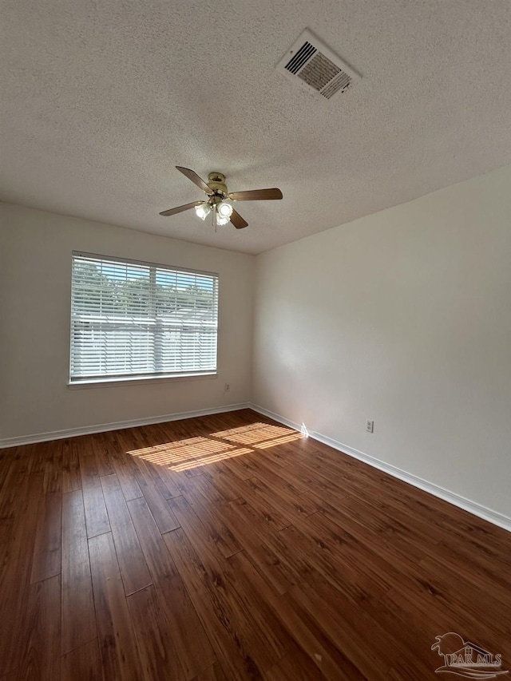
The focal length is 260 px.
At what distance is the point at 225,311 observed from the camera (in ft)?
14.0

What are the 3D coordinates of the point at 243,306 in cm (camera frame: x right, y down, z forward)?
(-21, -56, 444)

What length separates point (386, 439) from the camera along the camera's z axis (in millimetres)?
2615

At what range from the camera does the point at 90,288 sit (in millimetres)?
3250

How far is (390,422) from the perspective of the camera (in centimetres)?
259

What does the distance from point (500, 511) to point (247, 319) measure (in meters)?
3.59

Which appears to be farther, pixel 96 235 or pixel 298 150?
pixel 96 235

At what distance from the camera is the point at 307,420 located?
3473 millimetres

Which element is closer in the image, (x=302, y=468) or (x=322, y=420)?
(x=302, y=468)

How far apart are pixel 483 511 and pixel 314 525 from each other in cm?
133

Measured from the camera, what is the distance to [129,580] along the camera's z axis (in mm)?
1404

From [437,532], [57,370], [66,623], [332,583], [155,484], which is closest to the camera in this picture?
[66,623]

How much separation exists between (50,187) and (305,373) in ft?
11.0

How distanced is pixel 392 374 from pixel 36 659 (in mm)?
2852

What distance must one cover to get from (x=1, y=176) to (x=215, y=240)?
7.20ft

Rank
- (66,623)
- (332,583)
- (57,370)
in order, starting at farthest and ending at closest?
(57,370) → (332,583) → (66,623)

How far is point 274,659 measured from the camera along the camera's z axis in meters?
1.08

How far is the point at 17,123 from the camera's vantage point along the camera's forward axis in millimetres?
1648

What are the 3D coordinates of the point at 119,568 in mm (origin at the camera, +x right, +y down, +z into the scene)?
(-763, 1275, 1478)

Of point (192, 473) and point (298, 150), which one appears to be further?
point (192, 473)

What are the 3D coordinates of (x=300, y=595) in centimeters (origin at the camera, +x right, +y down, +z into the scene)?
(23, 130, 135)

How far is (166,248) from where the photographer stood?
3.68m

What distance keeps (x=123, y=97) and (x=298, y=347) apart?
2.93 metres
